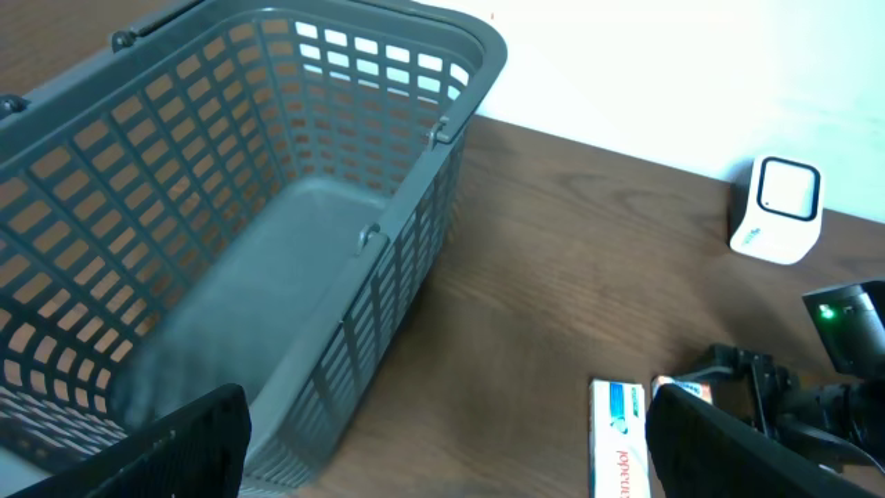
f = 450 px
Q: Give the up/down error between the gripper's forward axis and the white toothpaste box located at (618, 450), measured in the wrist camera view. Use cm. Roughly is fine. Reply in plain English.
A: Nudge it 29 cm down.
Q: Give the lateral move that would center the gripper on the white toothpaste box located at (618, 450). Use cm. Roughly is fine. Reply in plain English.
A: Maybe 16 cm to the right.
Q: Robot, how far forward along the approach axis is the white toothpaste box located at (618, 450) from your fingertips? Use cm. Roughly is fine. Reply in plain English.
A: 23 cm.
